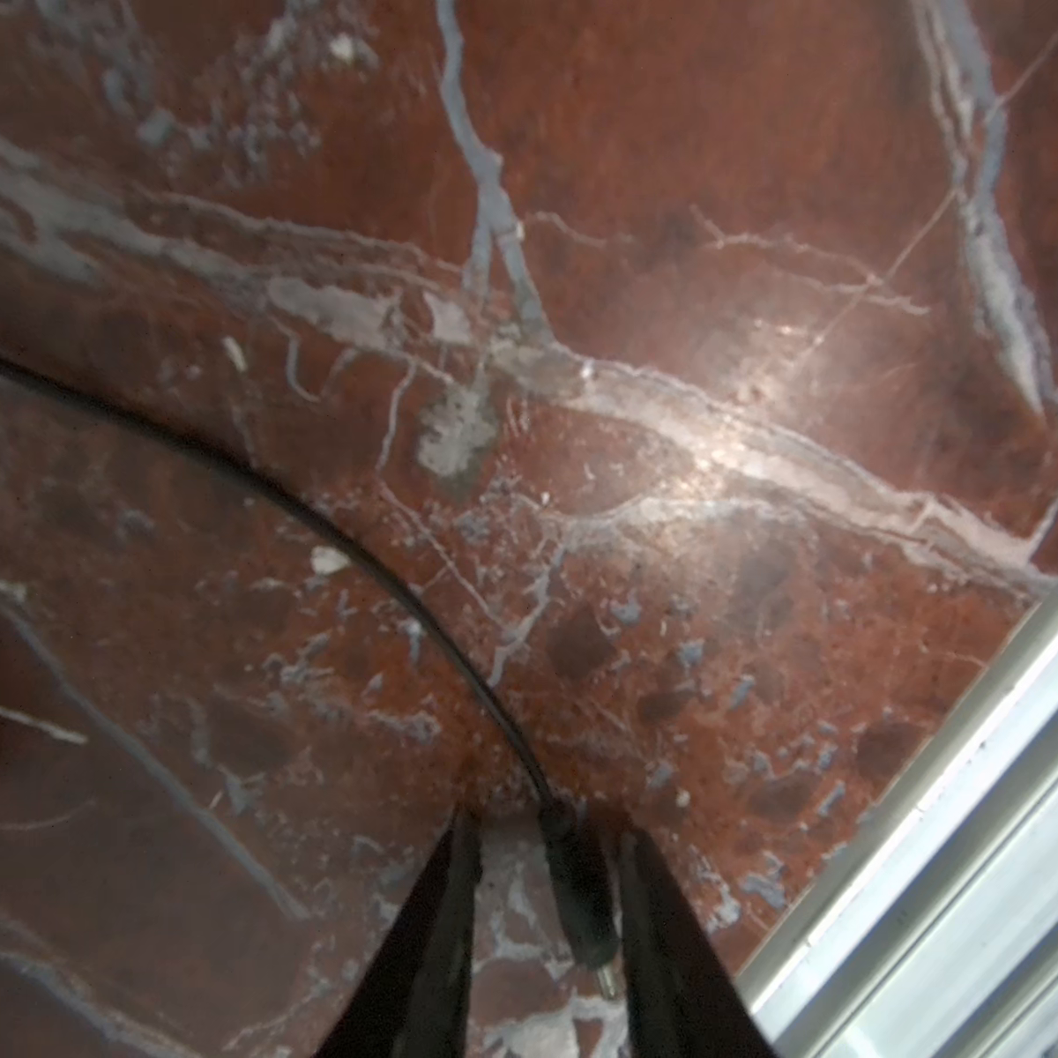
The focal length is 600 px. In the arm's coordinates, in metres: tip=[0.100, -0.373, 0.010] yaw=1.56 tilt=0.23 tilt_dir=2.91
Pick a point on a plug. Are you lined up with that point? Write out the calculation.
Plug: pixel (578, 902)
Where the gripper would land: (540, 864)
Offset right in the picture: about 0.006 m
Offset up in the picture: about -0.006 m
Picture right, in the arm's axes = (cos(yaw), sin(yaw)) = (cos(1.56), sin(1.56)) = (0.011, 1.000)
Picture up, in the arm's axes = (-sin(yaw), cos(yaw)) = (-1.000, 0.011)
Move = offset right * picture right + offset up * picture up = 0.006 * (0.011, 1.000) + (-0.006) * (-1.000, 0.011) = (0.006, 0.006) m
New position = tip + move = (0.100, -0.373) + (0.006, 0.006) = (0.106, -0.367) m
Length of the move = sqrt(0.006^2 + 0.006^2) = 0.008 m
Lined up (within 0.02 m)? 0.008 < 0.02, so yes
